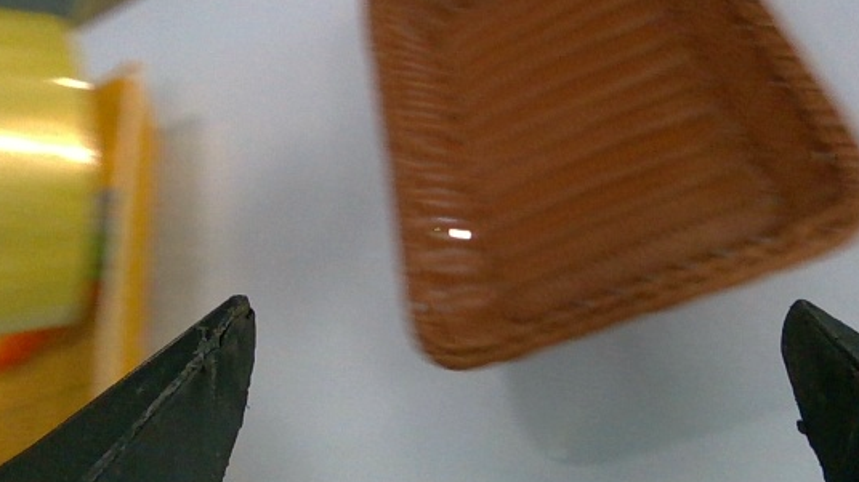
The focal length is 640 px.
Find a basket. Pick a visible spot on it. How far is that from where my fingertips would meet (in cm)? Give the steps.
Where the fingertips would meet: at (516, 317), depth ≈ 10.0 cm
Basket: at (595, 119), depth ≈ 42.1 cm
Forward = object depth − fingertip depth = 42.1 − 10.0 = 32.1 cm
Right of the fingertips ≈ 7.7 cm
Down from the fingertips ≈ -5.9 cm
Straight-line distance = √(forward² + right² + down²) = √(32.1² + 7.7² + (-5.9)²) = 33.5 cm
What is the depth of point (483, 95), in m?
0.465
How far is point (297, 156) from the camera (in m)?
0.530
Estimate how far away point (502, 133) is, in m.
0.443
